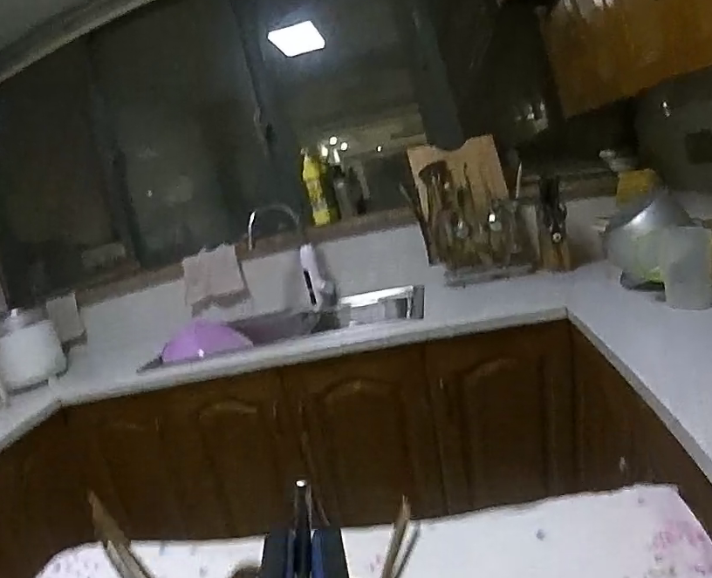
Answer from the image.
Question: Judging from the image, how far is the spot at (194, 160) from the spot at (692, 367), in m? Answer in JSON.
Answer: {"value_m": 1.82}

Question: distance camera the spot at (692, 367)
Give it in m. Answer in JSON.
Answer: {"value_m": 0.71}

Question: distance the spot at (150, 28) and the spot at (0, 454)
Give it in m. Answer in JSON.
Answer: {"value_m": 1.72}

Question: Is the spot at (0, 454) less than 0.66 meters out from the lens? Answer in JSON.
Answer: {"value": false}

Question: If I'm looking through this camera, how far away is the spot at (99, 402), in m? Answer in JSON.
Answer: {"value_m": 1.40}

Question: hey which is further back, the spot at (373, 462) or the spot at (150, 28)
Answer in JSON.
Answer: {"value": "spot at (150, 28)"}

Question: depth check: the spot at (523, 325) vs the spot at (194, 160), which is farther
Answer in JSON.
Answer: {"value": "spot at (194, 160)"}

